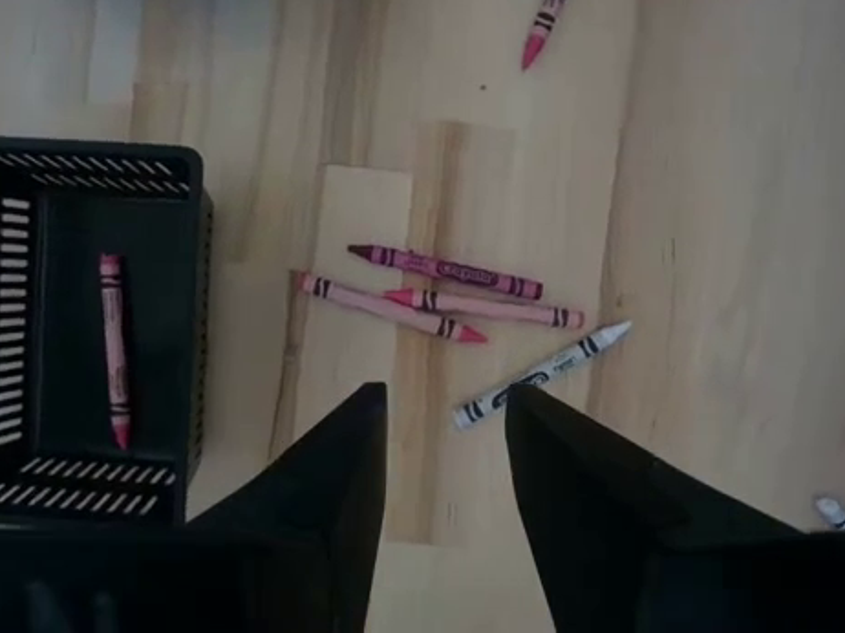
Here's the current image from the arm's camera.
> Give the end-effector-frame move to the black basket @ 41,203, all three parts.
A) 7.3 inches left, 0.3 inches up, 7.2 inches forward B) 7.3 inches right, 0.3 inches up, 7.2 inches forward
A)
> Distance of the red crayon @ 110,260 from the lens?
A) 3.0 inches B) 5.7 inches C) 20.6 inches D) 10.9 inches
D)
> Is the pink crayon @ 434,302 on the gripper's line, within 0.9 inches?
A) Yes B) No
B)
> What is the forward (approach-axis) distance from the jaw tips to the pink crayon @ 434,302?
A) 17.1 inches B) 6.4 inches C) 3.9 inches D) 10.4 inches
B)
> gripper pushed 4 inches where it points... still short of the magenta crayon @ 406,260?
A) No B) Yes
B)
> Looking at the image, is the red crayon @ 110,260 situated on the gripper's left or right?
A) left B) right
A)
